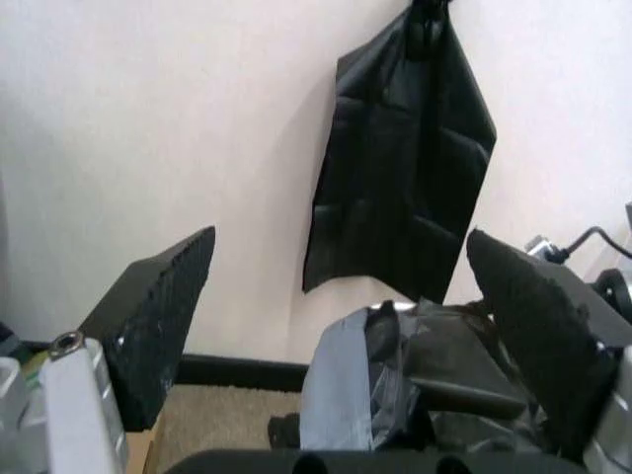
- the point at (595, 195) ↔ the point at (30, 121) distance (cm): 102
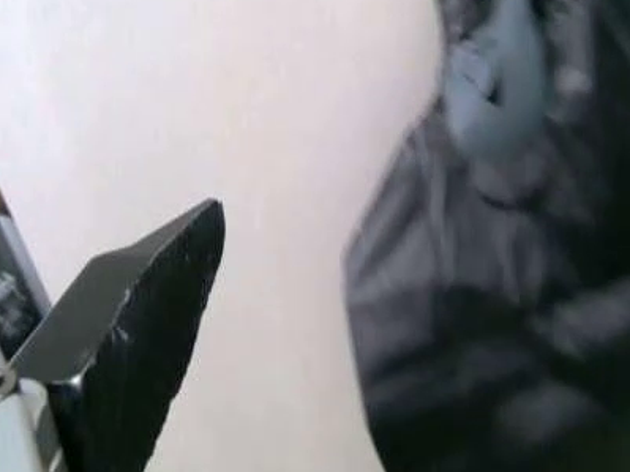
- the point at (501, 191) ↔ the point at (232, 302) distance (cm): 30
